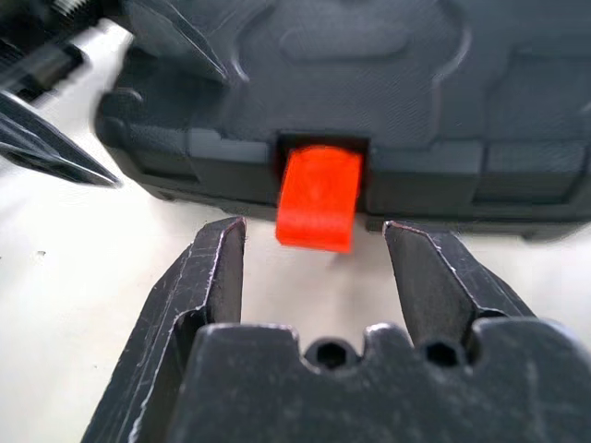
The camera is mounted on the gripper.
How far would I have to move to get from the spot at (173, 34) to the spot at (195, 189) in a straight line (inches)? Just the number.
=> 2.6
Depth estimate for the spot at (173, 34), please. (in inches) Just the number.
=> 6.0
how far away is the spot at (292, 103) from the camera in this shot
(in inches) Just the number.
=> 5.7
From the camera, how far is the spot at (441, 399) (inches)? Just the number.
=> 2.0
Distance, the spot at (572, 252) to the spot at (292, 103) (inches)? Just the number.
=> 5.3
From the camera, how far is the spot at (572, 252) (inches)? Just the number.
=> 6.1
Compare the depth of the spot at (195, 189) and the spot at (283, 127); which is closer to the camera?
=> spot at (283, 127)
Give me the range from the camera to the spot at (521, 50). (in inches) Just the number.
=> 5.3
